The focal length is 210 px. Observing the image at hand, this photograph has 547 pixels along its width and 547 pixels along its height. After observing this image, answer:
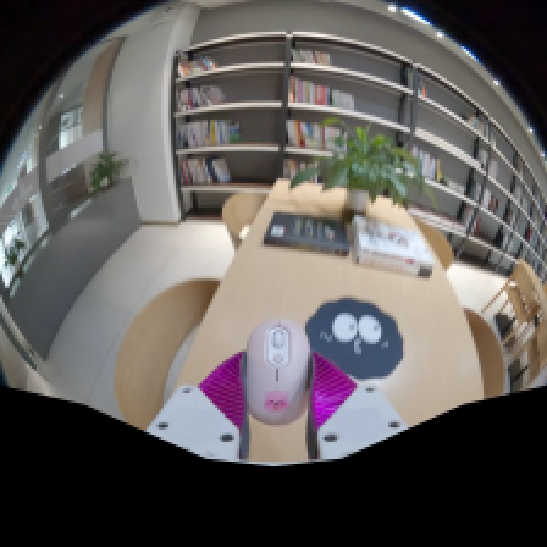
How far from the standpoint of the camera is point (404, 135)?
56.24 inches

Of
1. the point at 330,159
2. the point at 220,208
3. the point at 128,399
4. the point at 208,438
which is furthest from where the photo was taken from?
the point at 220,208

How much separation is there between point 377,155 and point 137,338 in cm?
87.1

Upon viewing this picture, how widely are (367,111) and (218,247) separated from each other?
1.985 m

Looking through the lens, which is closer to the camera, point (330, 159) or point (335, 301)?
point (335, 301)

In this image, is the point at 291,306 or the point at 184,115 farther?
the point at 184,115

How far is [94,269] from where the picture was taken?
5.209 feet

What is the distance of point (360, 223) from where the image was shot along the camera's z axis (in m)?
0.657

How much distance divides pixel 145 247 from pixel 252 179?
136.6cm

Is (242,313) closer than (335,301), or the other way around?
(242,313)

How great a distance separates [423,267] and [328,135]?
1.617 meters

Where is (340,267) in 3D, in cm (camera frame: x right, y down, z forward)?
(18.2, -1.5, 56.6)

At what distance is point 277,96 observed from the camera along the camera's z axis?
1498mm

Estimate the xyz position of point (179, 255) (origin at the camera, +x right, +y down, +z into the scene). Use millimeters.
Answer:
(-881, -165, 1856)

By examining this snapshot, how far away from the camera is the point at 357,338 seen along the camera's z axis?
396 mm

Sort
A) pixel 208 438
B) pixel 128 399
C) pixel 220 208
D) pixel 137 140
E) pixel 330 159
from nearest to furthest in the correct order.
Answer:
1. pixel 208 438
2. pixel 128 399
3. pixel 330 159
4. pixel 137 140
5. pixel 220 208

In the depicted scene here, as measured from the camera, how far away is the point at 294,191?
0.978 m

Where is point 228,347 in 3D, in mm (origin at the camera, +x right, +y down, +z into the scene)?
(-85, 140, 376)

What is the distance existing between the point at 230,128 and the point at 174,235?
1268 millimetres

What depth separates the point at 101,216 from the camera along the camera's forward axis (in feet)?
5.176

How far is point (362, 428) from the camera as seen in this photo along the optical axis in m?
0.064

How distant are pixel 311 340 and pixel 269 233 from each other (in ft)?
1.142

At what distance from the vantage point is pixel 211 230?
7.199 ft
